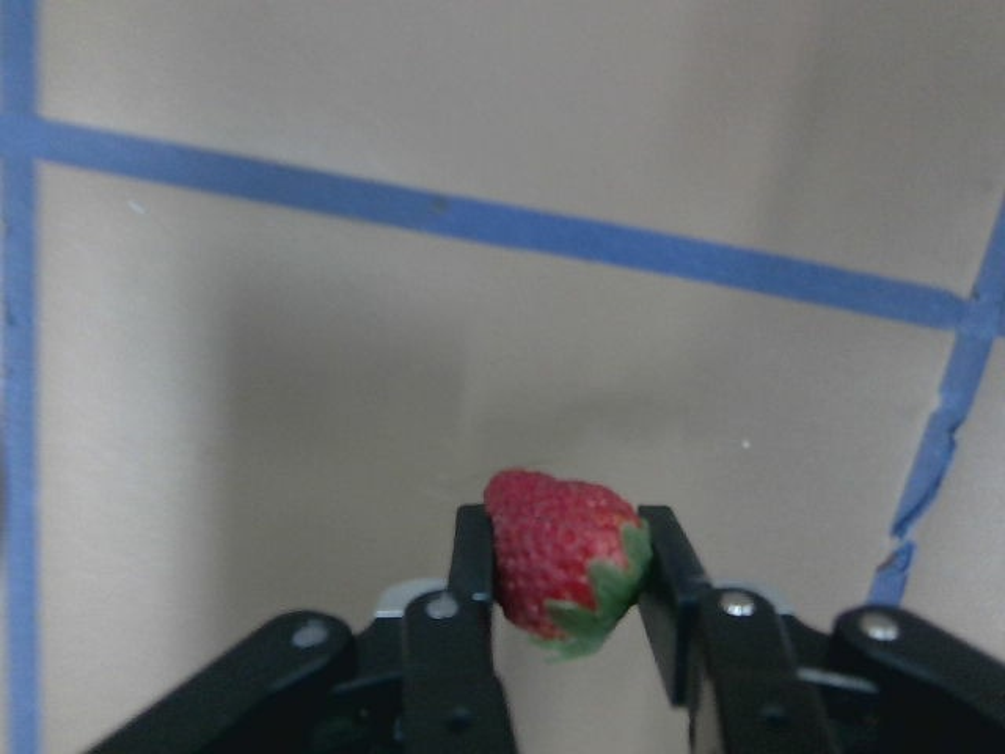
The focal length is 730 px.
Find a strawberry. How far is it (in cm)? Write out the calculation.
Pixel: (573, 550)
Edge pixels: (562, 482), (584, 653)
Size in the image = √((584 − 562)² + (653 − 482)²) = 172 px
Actual size ≈ 3.3 cm
Depth = focal length × actual size ÷ size in the image = 730 × 3.3 ÷ 172 = 14.0 cm
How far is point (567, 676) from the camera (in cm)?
21.3
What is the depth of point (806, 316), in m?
0.185
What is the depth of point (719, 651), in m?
0.099
